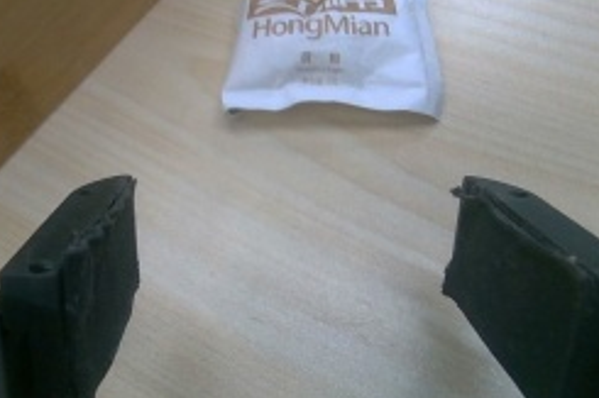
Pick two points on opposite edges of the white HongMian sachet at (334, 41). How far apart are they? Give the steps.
Actual size ≈ 5.4 cm
Endpoints: (237, 38), (433, 45)
Size in pixels = sqrt((433 - 237)^2 + (45 - 38)^2) = 196 px
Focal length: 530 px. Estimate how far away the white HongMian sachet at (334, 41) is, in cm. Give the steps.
Distance from the camera = focal length * actual size / size in pixels = 530 * 5.4 / 196 = 14.6 cm
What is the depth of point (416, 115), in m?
0.14
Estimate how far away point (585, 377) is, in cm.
6.6
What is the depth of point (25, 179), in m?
0.15
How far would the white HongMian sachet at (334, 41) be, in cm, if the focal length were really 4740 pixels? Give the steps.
Distance from the camera = focal length * actual size / size in pixels = 4740 * 5.4 / 196 = 130.6 cm
